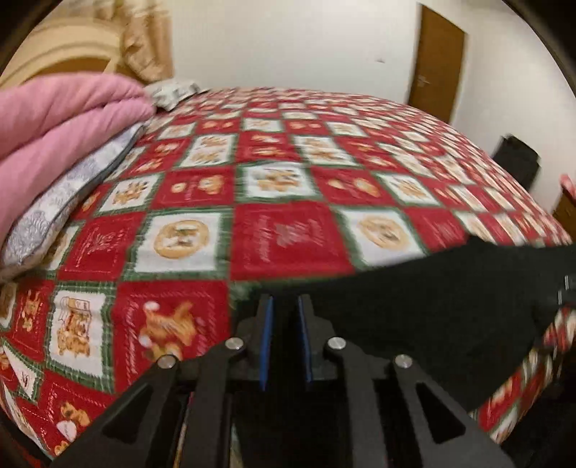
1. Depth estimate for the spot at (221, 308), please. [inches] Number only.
6
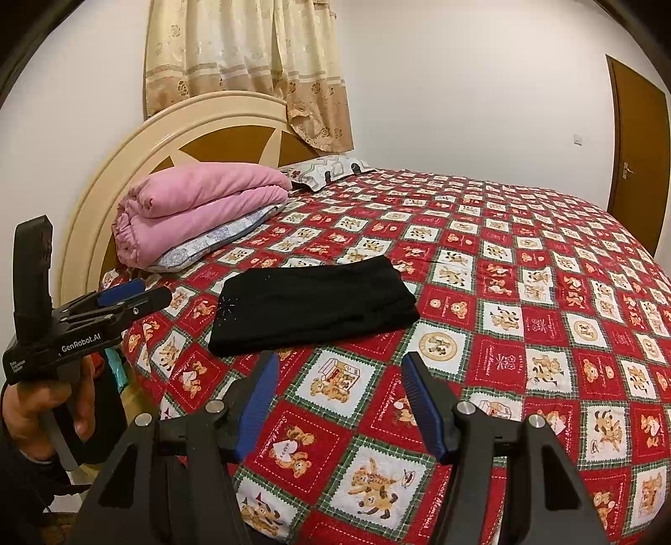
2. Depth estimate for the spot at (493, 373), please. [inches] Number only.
10
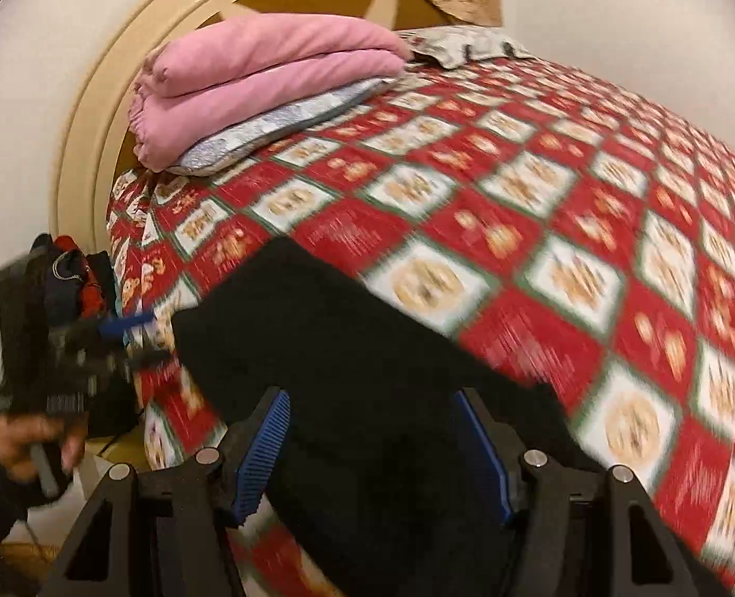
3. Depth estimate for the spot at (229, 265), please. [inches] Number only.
12
